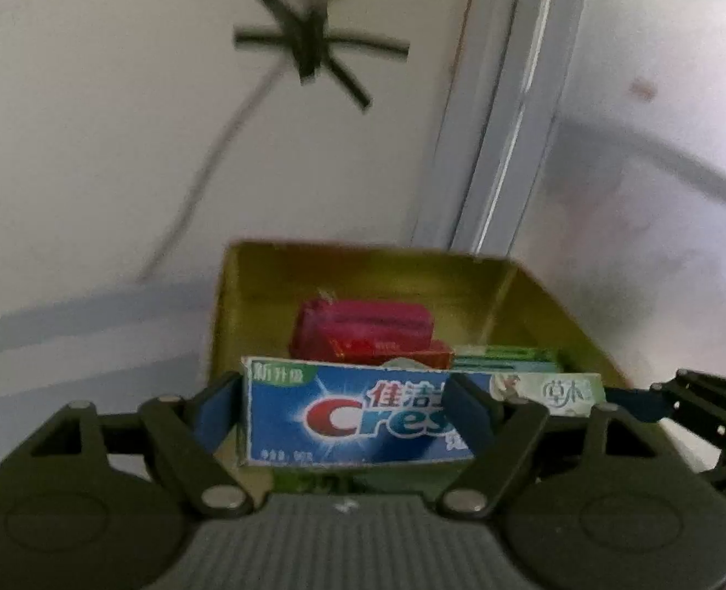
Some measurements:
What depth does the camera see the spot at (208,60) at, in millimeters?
Depth: 330 mm.
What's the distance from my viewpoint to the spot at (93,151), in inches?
Its depth is about 11.6 in.
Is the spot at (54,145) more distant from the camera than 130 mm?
yes
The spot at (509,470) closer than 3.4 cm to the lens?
no
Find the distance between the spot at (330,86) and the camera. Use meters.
I'd estimate 0.431 m.
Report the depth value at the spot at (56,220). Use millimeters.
Approximately 294 mm.
